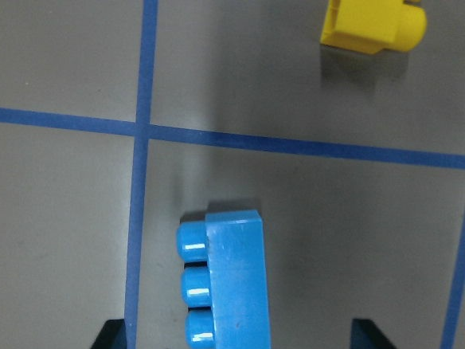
<question>In this photo, is the yellow block at (368, 27) on the left or the right side of the gripper?
[A] left [B] right</question>
<answer>[B] right</answer>
<question>To get to the blue three-stud brick at (230, 324), does the yellow block at (368, 27) need to travel up or down in the frame?
[A] up [B] down</question>
<answer>[B] down</answer>
<question>In this wrist-camera shot, is the blue three-stud brick at (230, 324) to the right or the left of the yellow block at (368, 27)?
[A] right [B] left</question>
<answer>[B] left</answer>
